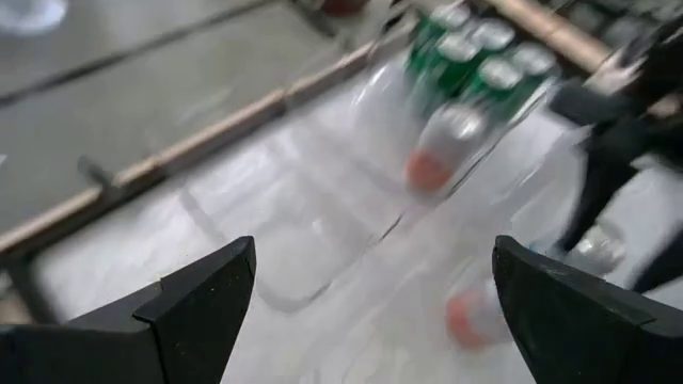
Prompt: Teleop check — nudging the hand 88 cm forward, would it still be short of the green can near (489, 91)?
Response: No

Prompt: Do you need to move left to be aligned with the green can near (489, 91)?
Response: No

